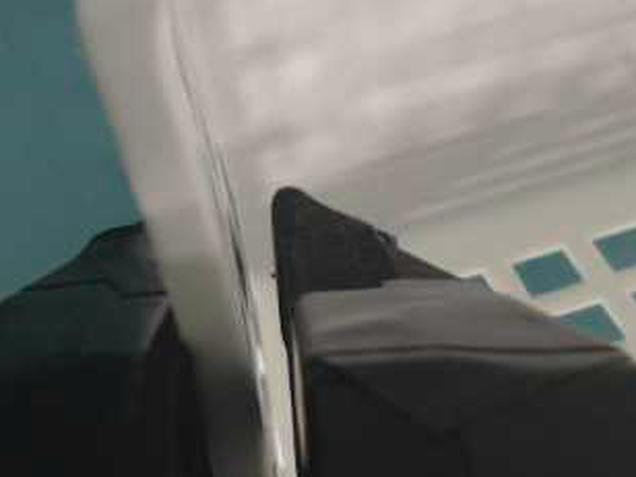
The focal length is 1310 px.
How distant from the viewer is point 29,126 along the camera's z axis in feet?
0.748

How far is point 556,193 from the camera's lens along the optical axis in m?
0.253

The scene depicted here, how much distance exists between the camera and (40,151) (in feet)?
0.758

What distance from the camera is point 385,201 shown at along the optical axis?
0.828ft

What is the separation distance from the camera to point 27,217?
237 mm

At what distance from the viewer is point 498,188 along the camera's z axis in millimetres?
255

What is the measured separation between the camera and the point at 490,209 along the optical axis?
9.95 inches
